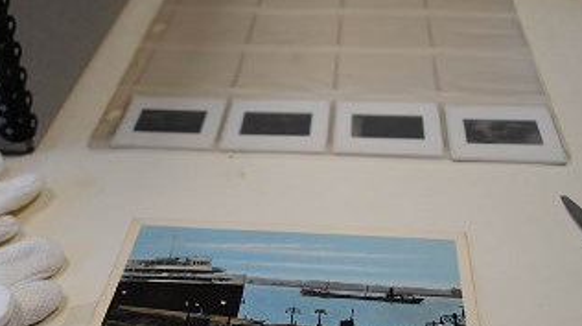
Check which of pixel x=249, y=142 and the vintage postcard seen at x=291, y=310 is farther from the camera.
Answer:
pixel x=249, y=142
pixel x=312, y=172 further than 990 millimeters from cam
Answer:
no
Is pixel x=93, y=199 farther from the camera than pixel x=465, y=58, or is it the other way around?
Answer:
pixel x=465, y=58
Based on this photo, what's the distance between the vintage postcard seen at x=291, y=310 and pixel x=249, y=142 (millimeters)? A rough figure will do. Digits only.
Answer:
122
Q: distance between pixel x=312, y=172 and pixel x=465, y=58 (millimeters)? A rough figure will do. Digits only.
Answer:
134
